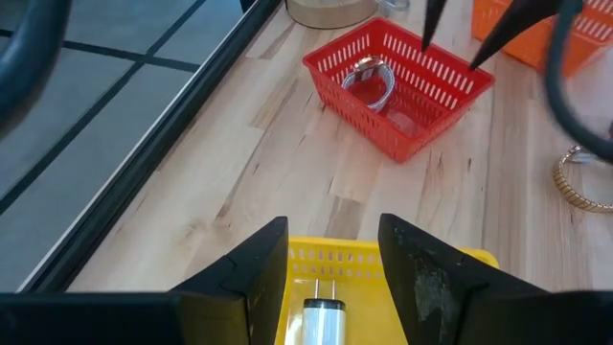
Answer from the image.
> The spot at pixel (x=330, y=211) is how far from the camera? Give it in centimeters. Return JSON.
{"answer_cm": 28.6}
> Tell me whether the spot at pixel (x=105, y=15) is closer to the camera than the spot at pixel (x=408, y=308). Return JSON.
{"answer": false}
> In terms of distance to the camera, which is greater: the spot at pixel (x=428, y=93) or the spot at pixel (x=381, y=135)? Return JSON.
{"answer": "spot at pixel (x=428, y=93)"}
